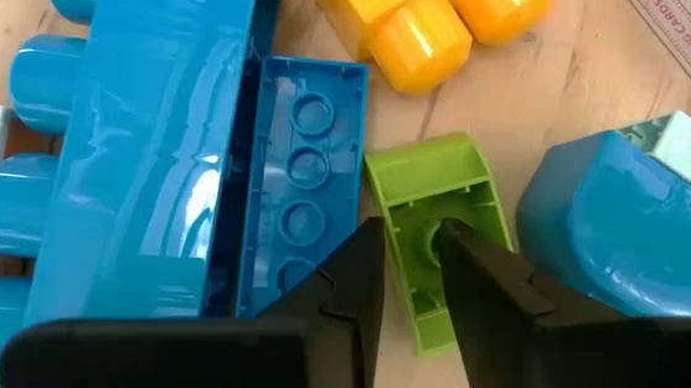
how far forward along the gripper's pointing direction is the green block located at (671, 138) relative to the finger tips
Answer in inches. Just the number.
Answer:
0.3
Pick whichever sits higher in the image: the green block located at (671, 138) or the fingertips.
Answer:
the green block located at (671, 138)
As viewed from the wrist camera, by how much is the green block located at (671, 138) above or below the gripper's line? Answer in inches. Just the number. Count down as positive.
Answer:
-1.0
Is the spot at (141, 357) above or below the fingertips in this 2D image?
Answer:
below
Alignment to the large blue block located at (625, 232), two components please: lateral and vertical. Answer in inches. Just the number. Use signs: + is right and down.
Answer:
(+2.1, -0.2)
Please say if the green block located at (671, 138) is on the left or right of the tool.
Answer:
right
